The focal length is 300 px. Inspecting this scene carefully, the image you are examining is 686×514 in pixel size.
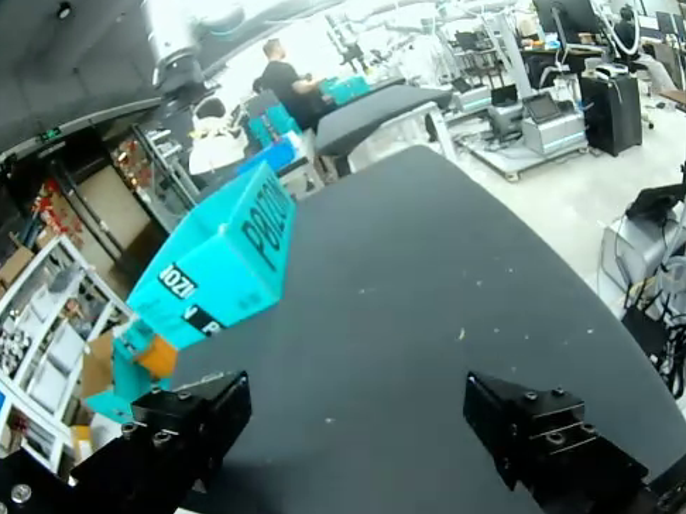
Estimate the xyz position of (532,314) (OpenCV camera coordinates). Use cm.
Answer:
(19.4, 5.6, 25.7)

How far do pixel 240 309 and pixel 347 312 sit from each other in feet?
0.701

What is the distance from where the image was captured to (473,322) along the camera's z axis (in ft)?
0.949

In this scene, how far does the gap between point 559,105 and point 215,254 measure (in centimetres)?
222.8

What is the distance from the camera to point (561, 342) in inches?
8.57

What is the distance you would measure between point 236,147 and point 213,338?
0.349 metres

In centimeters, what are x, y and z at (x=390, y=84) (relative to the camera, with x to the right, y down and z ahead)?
(40.8, -157.8, 236.1)

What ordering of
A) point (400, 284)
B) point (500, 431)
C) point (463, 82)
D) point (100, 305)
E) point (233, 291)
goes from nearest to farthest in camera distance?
point (500, 431) < point (400, 284) < point (233, 291) < point (100, 305) < point (463, 82)

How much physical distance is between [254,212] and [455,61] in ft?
12.340

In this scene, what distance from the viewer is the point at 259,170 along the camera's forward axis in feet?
2.183

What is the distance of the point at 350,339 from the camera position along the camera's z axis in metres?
0.358

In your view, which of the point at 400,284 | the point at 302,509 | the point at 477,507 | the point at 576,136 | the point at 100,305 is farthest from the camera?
the point at 100,305

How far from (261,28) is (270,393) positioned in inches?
214.84

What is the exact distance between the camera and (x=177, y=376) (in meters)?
0.484

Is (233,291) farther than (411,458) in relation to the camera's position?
Yes

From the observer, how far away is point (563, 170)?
1478 mm

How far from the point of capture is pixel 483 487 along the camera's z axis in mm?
162

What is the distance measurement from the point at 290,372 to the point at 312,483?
6.16 inches

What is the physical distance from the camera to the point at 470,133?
7.878 ft

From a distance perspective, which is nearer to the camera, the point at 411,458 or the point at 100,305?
the point at 411,458

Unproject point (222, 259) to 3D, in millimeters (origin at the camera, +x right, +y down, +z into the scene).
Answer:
(-188, 2, 439)

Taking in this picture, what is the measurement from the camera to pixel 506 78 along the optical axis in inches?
109.53
